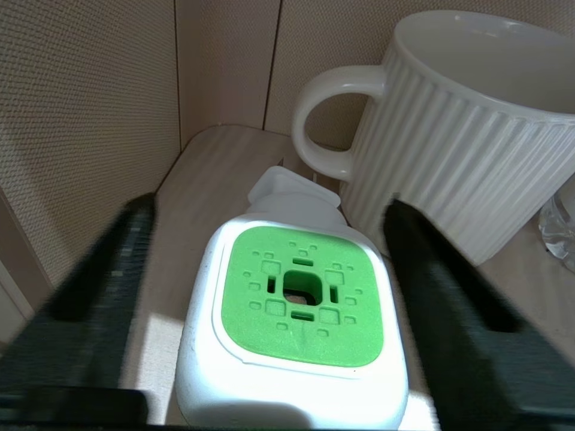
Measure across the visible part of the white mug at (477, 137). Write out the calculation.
Actual size ≈ 8.9 cm
Edge pixels: (387, 50), (544, 202)
Size in the image = √((544 - 387)² + (202 - 50)²) = 219 px
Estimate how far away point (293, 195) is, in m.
0.118
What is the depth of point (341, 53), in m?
0.224
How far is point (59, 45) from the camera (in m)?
0.118
